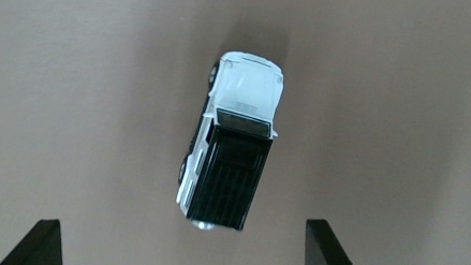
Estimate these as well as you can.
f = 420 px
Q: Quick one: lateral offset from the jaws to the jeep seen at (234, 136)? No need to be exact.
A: Right 3 centimeters
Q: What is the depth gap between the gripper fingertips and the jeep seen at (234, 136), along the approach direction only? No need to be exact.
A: 12 centimeters
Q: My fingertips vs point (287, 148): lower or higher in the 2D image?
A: Lower
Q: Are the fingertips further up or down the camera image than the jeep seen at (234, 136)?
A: Down
